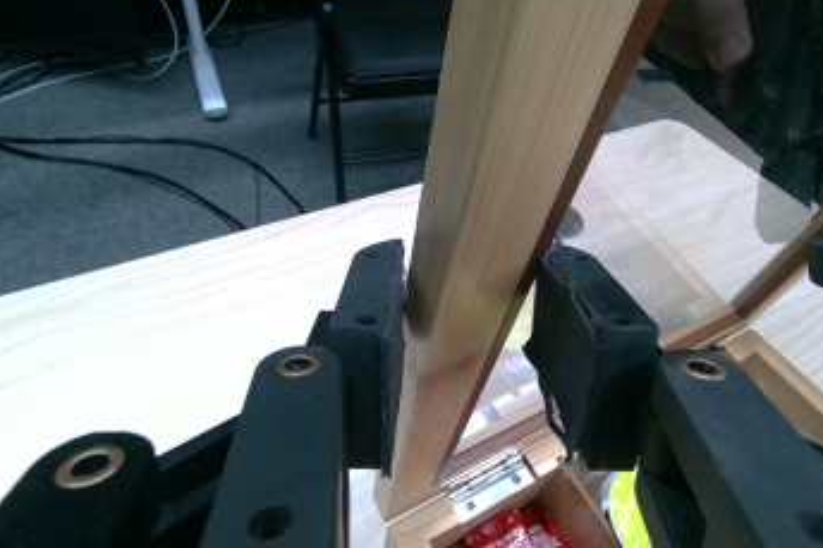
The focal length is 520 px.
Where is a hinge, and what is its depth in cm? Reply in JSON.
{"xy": [501, 477], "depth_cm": 21.9}
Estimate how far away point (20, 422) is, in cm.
28.5
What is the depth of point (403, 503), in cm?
19.9
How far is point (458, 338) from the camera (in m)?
0.107
